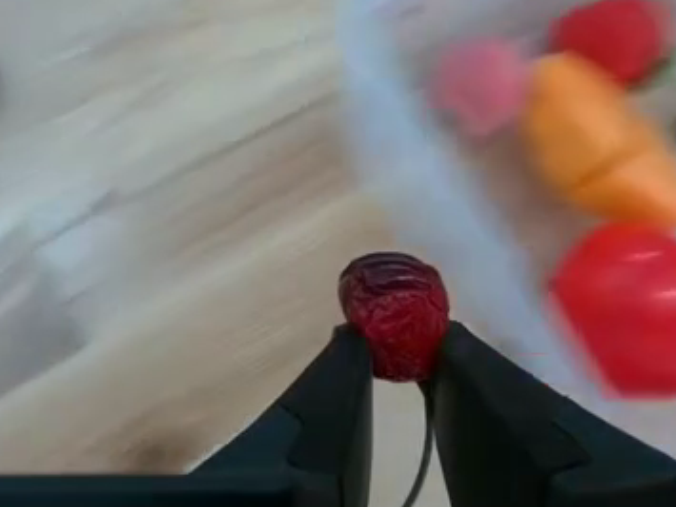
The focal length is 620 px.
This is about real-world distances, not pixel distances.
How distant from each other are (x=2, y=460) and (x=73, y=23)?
129mm

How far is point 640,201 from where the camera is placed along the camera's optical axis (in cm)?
19.5

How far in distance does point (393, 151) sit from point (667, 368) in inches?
4.28

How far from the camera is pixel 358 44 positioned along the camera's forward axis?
0.221 metres

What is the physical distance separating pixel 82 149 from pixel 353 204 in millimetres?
85

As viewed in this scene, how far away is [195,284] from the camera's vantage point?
0.184 metres

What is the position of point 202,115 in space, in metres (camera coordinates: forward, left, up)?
(0.197, 0.043, 0.044)

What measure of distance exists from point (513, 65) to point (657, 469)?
6.73 inches

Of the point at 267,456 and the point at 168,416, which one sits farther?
the point at 168,416

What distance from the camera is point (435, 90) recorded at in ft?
0.742

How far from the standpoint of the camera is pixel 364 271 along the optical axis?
10.6 cm

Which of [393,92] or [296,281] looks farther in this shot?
[393,92]

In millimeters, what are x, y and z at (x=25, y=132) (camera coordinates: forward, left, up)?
(179, 91, 35)

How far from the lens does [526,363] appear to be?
0.695ft

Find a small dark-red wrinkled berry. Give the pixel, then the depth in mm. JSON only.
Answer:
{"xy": [395, 305], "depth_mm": 100}

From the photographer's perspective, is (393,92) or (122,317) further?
(393,92)

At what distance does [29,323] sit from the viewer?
0.552 feet

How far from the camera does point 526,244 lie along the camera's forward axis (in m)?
0.223
